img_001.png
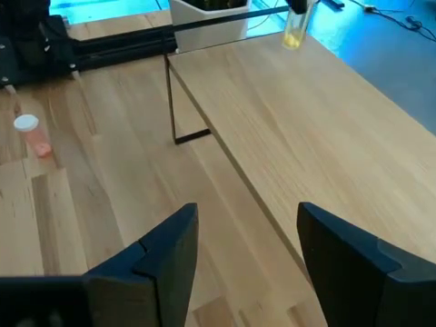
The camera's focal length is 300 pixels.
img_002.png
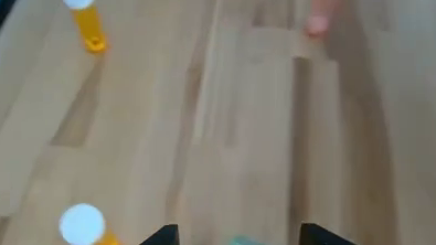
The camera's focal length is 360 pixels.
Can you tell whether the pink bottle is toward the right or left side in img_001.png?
left
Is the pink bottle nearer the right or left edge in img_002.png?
right
